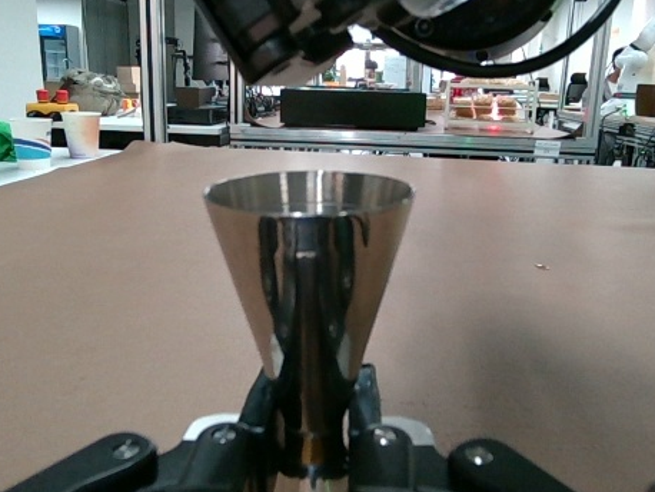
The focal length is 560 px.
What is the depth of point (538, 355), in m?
0.340
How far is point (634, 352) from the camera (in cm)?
34.6
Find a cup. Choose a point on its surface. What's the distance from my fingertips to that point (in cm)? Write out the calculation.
Where the fingertips would meet: at (317, 414), depth ≈ 16.4 cm
Cup: at (30, 133), depth ≈ 97.0 cm
Ahead = object depth − fingertip depth = 97.0 − 16.4 = 80.6 cm
Right of the fingertips ≈ -55.6 cm
Down from the fingertips ≈ -18.8 cm
Straight-line distance = √(ahead² + right² + down²) = √(80.6² + (-55.6)² + (-18.8)²) = 99.7 cm
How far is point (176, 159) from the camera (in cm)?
103.6
